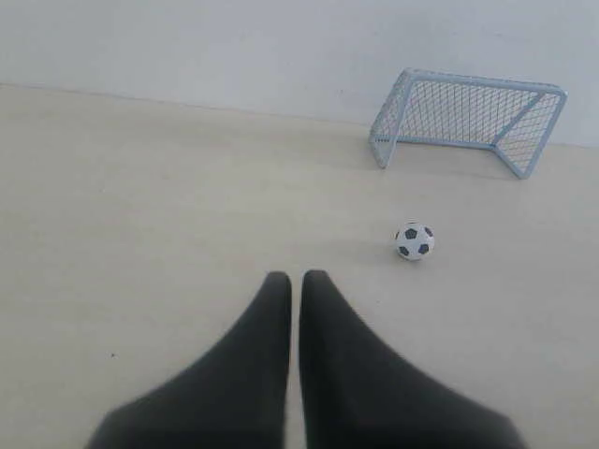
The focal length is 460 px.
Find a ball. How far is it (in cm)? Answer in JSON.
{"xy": [414, 240], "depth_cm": 41.7}
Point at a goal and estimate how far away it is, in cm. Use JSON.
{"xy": [469, 118], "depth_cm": 66.0}
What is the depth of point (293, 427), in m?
0.28
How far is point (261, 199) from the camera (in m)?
0.49
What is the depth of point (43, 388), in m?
0.28
